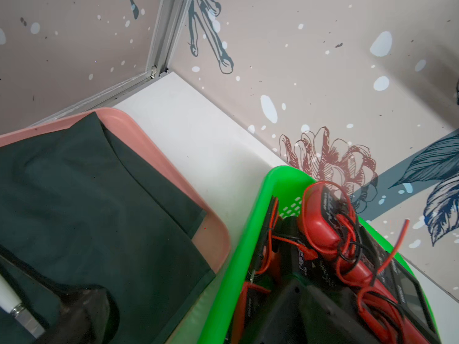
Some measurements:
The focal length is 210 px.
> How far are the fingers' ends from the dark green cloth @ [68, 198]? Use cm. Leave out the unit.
19.7
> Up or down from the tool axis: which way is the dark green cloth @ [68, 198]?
down
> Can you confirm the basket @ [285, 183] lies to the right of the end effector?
yes
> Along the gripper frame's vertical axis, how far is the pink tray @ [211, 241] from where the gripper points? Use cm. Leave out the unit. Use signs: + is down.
11.0
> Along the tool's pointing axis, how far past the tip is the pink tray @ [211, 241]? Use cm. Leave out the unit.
15.5
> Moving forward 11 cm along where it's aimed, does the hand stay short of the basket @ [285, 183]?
yes
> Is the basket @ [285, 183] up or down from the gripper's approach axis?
down
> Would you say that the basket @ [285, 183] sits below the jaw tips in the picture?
no
